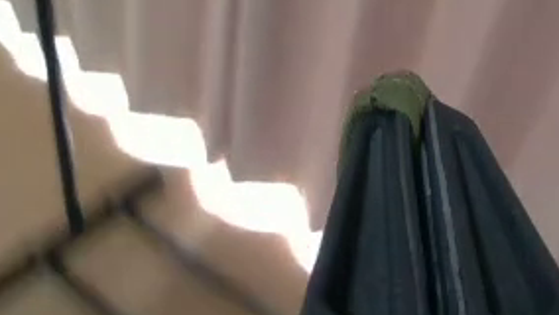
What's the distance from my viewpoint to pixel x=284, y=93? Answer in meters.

~1.030 m.

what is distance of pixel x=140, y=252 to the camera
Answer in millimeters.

~1082 mm.

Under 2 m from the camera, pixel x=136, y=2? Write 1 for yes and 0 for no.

1

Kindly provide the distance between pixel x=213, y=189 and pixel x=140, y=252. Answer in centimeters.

~17.6 cm.

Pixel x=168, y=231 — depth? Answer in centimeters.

~111.6 cm.

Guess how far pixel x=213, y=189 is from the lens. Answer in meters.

~1.183 m.

